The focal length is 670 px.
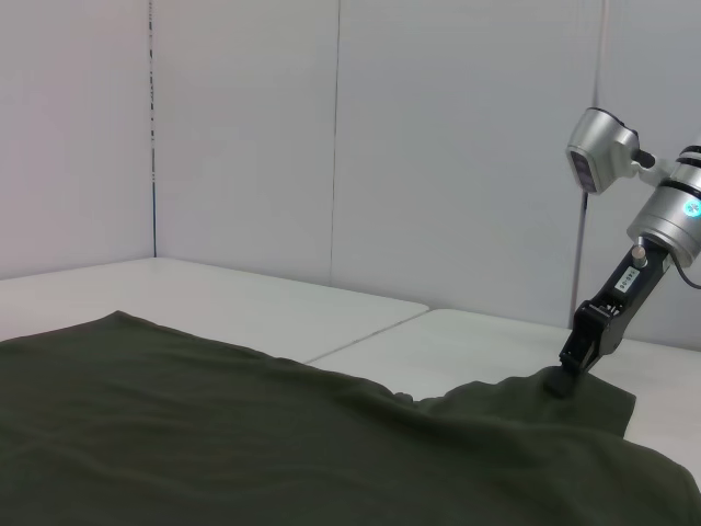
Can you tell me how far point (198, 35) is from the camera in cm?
107.8

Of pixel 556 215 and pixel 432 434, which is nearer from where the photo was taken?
pixel 432 434

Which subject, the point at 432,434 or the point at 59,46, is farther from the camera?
the point at 59,46

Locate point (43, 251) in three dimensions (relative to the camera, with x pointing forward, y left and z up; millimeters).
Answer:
(1033, 460, 24)

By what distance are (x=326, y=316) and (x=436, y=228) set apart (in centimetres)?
19.9

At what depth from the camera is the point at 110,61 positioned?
3.509ft

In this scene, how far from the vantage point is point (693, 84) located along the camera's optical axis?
2.389 feet

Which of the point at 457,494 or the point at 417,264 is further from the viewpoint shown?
the point at 417,264

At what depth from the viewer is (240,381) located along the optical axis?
0.61 meters

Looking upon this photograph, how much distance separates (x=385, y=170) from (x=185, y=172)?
1.257 ft

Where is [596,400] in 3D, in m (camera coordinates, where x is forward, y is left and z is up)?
(0.583, -0.220, -0.116)

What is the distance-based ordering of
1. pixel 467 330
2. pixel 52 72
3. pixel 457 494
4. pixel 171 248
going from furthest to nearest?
pixel 171 248 → pixel 52 72 → pixel 467 330 → pixel 457 494

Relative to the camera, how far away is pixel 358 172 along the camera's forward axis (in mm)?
967

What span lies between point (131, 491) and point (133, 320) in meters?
0.39

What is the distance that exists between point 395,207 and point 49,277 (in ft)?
1.74

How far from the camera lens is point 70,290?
939 millimetres

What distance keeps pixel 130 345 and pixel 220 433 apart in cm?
23.7

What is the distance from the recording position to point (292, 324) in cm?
80.8

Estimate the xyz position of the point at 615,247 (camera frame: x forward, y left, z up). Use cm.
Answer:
(79.8, -32.3, 2.4)

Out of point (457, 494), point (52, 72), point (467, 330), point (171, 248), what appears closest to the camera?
point (457, 494)

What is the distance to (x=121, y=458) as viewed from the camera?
1.526 ft

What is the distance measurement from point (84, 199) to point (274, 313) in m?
0.43

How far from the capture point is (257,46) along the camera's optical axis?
1.02m
